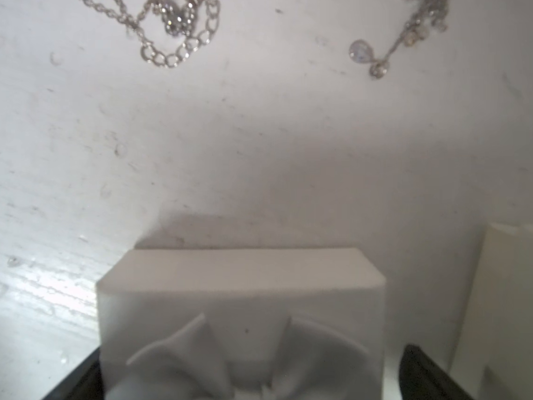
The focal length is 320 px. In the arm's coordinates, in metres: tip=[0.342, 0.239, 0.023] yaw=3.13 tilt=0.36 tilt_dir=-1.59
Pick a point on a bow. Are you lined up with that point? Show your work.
Bow: pixel (249, 391)
Where the gripper would land: (259, 362)
Error right in the image ≈ -0.003 m
Error up in the image ≈ 0.004 m
Image right, in the arm's axes = (cos(yaw), sin(yaw)) = (cos(3.13), sin(3.13)) = (-1.000, 0.012)
Image up, in the arm's axes = (-sin(yaw), cos(yaw)) = (-0.012, -1.000)
Move = error right × image right + error up × image up = -0.003 × (-1.000, 0.012) + 0.004 × (-0.012, -1.000) = (0.003, -0.004) m
New position = tip + move = (0.342, 0.239) + (0.003, -0.004) = (0.345, 0.235) m
Distance to move = √(0.003² + (-0.004)²) = 0.005 m
Lined up (within 0.02 m)? 0.005 < 0.02, so yes
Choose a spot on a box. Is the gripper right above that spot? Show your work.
Box: pixel (242, 323)
Where the gripper would land: (259, 362)
Error right in the image ≈ -0.004 m
Error up in the image ≈ 0.019 m
Image right, in the arm's axes = (cos(yaw), sin(yaw)) = (cos(3.13), sin(3.13)) = (-1.000, 0.012)
Image up, in the arm's axes = (-sin(yaw), cos(yaw)) = (-0.012, -1.000)
Move = error right × image right + error up × image up = -0.004 × (-1.000, 0.012) + 0.019 × (-0.012, -1.000) = (0.004, -0.019) m
New position = tip + move = (0.342, 0.239) + (0.004, -0.019) = (0.346, 0.220) m
Distance to move = √(0.004² + (-0.019)²) = 0.019 m
Lined up (within 0.02 m)? 0.019 < 0.02, so yes
